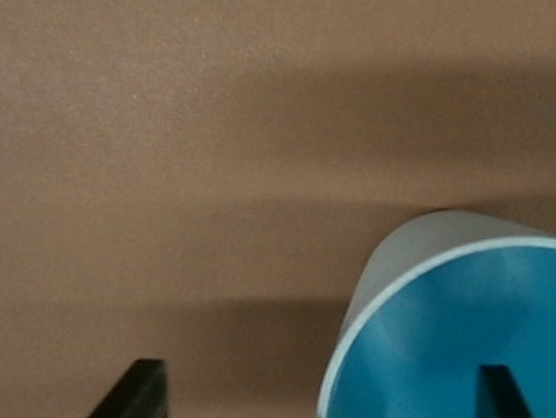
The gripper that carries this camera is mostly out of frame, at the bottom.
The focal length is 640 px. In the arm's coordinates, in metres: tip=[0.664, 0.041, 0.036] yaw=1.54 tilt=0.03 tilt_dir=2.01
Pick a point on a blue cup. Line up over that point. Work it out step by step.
Blue cup: at (461, 293)
Going straight down, the gripper lands at: (321, 402)
Error right in the image ≈ 0.044 m
Error up in the image ≈ 0.016 m
Image right, in the arm's axes = (cos(yaw), sin(yaw)) = (cos(1.54), sin(1.54)) = (0.031, 1.000)
Image up, in the arm's axes = (-sin(yaw), cos(yaw)) = (-1.000, 0.031)
Move = error right × image right + error up × image up = 0.044 × (0.031, 1.000) + 0.016 × (-1.000, 0.031) = (-0.015, 0.044) m
New position = tip + move = (0.664, 0.041) + (-0.015, 0.044) = (0.649, 0.085) m
Length of the move = √((-0.015)² + 0.044²) = 0.046 m
Lined up to begin with (within 0.02 m)? 0.046 ≥ 0.02, so no
